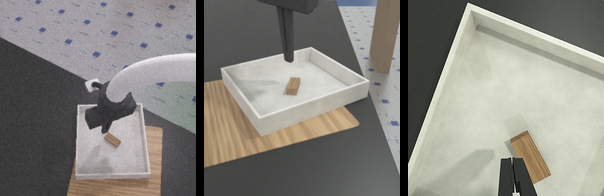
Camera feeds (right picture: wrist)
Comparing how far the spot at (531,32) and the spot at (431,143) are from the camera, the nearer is the spot at (531,32).
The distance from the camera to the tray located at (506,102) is 19.2 cm.
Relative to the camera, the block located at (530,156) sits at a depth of 18.0 cm.
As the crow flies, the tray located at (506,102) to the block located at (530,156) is 6.3 cm.
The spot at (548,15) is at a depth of 19.0 cm.
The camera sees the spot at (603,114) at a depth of 19.1 cm.
